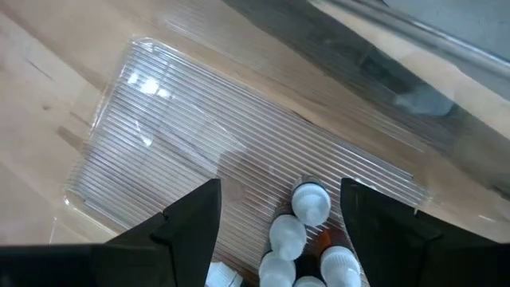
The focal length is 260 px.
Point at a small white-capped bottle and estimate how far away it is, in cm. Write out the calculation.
Position in the image: (276, 269)
Opposite edges: (259, 269), (295, 269)
Size in the image = 295 - 259 = 36 px
True size: about 1.7 cm
Depth = focal length * true size / size in the image = 260 * 1.7 / 36 = 12.3 cm
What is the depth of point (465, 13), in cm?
14.1
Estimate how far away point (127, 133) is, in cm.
17.1
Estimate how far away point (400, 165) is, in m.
0.146
